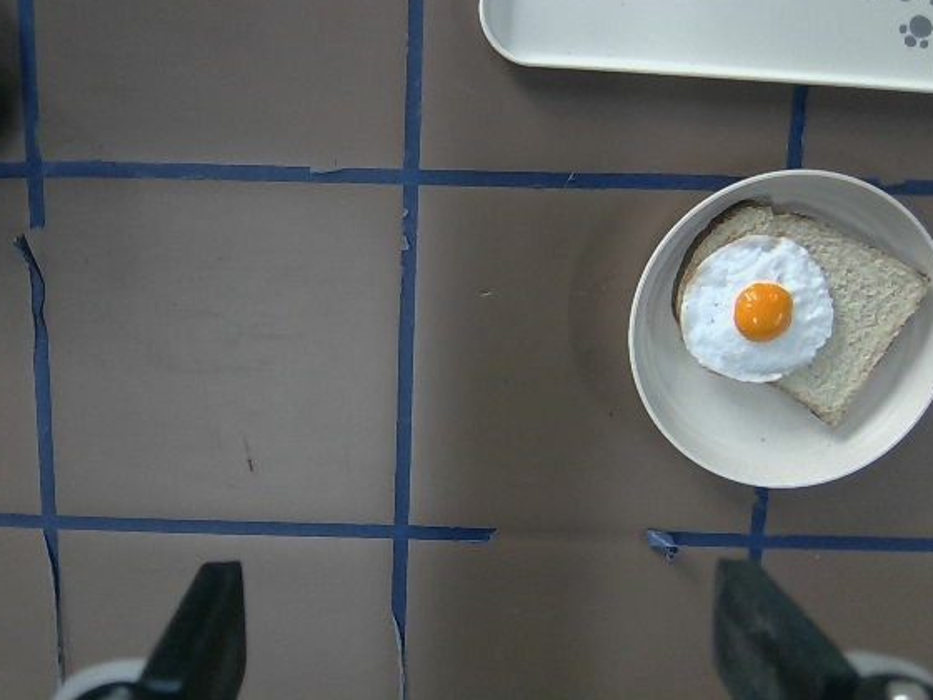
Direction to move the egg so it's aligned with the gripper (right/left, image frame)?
left
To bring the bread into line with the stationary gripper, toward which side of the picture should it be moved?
left
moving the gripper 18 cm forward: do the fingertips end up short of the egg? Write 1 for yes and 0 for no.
1
